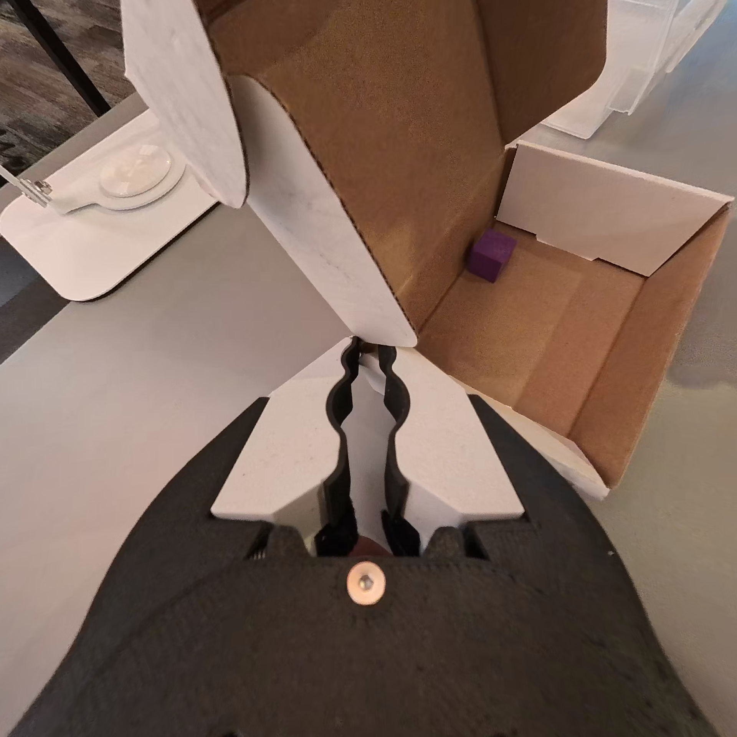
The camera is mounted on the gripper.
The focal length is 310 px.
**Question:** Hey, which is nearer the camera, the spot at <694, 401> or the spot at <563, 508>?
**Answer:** The spot at <563, 508> is nearer the lens.

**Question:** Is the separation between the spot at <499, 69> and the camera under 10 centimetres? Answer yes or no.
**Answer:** no

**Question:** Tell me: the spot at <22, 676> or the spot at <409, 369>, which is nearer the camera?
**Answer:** Closer: the spot at <409, 369>

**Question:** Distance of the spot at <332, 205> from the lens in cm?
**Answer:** The spot at <332, 205> sits about 6.8 centimetres away.

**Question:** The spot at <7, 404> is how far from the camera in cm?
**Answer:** It's about 20.5 centimetres away.

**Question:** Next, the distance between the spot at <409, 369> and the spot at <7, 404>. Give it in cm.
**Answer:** I'd say 27.3 centimetres.

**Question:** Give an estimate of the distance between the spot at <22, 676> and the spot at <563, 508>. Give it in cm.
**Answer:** Roughly 25.1 centimetres.

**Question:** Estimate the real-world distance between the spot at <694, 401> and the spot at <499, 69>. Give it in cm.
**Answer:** Estimated: 19.5 centimetres.

